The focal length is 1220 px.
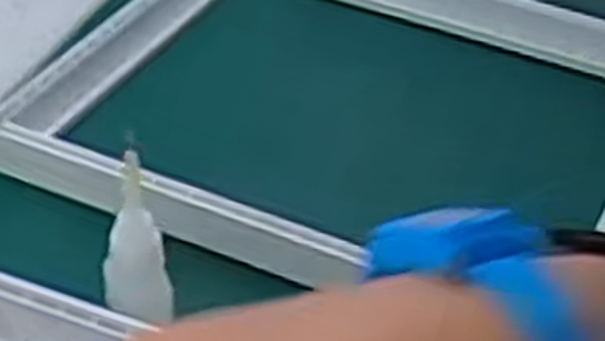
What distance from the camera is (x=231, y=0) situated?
2.560ft

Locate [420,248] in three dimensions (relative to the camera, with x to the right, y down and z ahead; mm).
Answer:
(30, 20, 306)

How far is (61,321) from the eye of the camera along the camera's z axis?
470 millimetres

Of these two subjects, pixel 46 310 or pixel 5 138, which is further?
pixel 5 138

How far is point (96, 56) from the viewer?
2.241 feet

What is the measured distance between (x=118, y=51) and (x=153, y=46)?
0.034 meters

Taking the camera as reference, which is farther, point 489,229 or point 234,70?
point 234,70

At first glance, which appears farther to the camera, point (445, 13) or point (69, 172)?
point (445, 13)

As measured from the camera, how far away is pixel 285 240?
0.565 metres

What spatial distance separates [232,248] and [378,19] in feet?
0.769

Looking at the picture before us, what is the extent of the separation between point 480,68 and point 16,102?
26.9 cm

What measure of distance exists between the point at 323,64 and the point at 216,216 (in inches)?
6.90

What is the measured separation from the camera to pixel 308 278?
56.8cm

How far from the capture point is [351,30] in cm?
75.4

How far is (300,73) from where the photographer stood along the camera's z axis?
716 millimetres

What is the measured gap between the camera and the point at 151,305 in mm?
506

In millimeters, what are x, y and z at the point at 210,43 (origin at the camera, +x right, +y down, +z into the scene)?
(-56, -77, 740)

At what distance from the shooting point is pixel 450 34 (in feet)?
2.429

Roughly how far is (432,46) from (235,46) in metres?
0.119

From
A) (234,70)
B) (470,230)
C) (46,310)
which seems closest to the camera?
(470,230)

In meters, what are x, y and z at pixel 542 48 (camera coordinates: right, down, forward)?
(0.142, -0.073, 0.719)

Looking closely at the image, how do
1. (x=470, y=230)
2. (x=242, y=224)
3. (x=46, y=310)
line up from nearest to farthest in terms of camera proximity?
1. (x=470, y=230)
2. (x=46, y=310)
3. (x=242, y=224)

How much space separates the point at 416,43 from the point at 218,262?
0.713 feet
